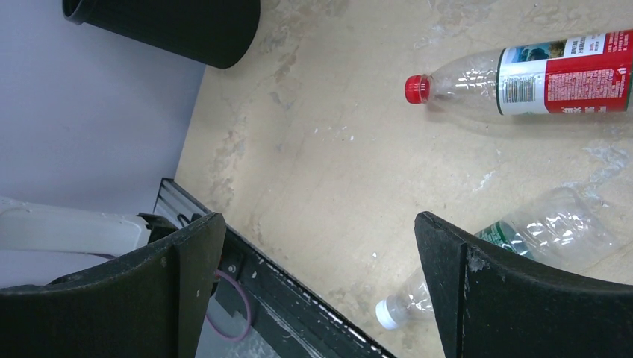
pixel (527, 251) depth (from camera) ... 25.9 centimetres
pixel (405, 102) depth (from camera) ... 41.3 centimetres
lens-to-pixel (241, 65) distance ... 66.2 centimetres
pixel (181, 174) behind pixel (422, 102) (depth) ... 41.4 centimetres
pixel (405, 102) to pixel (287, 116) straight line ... 22.0 centimetres
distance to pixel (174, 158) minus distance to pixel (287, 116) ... 26.3 centimetres
